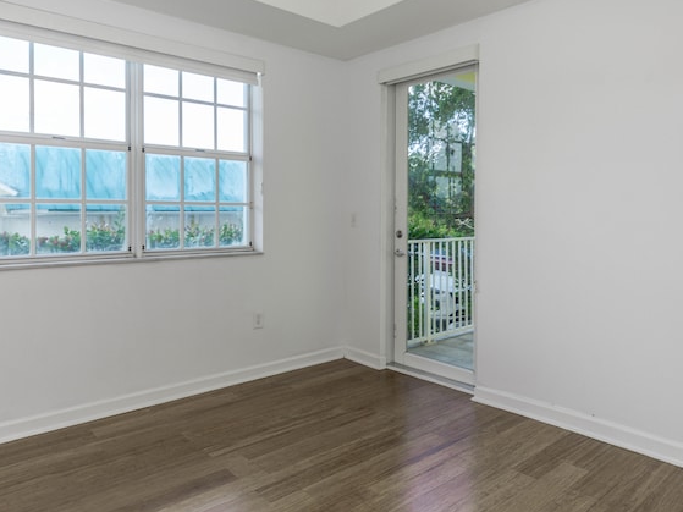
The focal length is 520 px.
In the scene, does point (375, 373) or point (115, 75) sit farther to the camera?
point (375, 373)

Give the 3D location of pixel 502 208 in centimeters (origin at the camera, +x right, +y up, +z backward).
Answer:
(103, 30, -336)

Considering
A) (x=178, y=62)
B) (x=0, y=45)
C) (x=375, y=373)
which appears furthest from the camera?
(x=375, y=373)

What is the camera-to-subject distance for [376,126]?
164 inches

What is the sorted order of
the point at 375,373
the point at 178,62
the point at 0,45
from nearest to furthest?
the point at 0,45, the point at 178,62, the point at 375,373

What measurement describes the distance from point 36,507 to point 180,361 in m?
1.39

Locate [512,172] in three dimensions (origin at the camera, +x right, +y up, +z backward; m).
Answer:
(1.07, 0.52, -3.31)

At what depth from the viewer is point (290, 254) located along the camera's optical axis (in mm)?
4093

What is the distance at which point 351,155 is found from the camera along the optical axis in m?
4.40

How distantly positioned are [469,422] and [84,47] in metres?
3.17

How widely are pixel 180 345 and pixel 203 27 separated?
7.05ft

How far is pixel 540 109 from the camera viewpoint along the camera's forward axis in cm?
315

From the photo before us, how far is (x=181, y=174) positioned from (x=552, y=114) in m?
2.37

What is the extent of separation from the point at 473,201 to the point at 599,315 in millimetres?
1175

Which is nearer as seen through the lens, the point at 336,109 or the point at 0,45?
the point at 0,45

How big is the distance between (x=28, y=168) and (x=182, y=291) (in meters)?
1.18

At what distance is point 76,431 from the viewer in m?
2.92

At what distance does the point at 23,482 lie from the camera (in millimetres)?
2364

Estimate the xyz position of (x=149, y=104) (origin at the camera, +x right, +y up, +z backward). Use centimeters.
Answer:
(-125, 99, -335)

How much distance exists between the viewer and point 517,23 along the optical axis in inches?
127

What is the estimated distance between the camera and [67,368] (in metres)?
3.01

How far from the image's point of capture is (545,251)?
3.17m
